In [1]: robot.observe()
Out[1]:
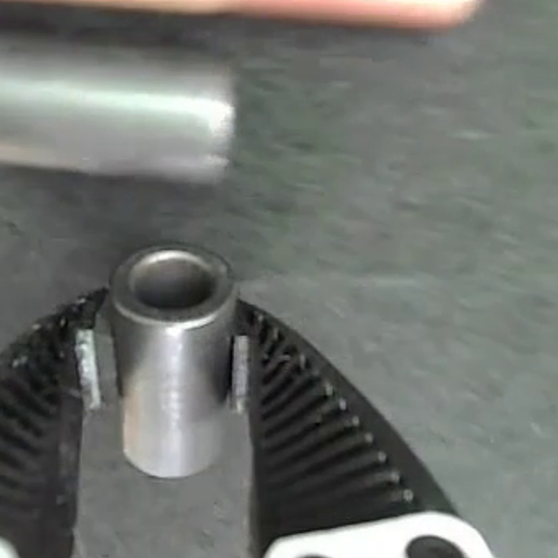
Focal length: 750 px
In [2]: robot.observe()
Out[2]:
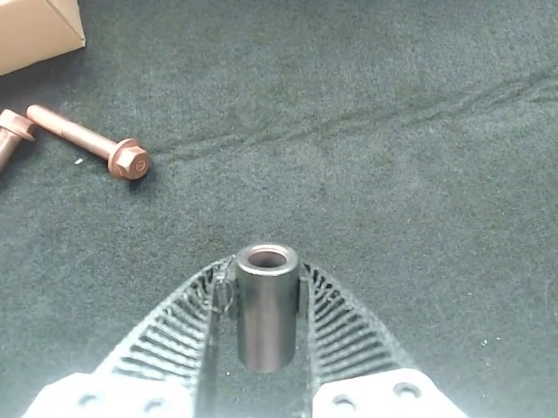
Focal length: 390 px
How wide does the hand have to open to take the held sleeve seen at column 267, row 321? About 19 millimeters.
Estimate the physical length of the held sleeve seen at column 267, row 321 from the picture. About 41 millimeters.
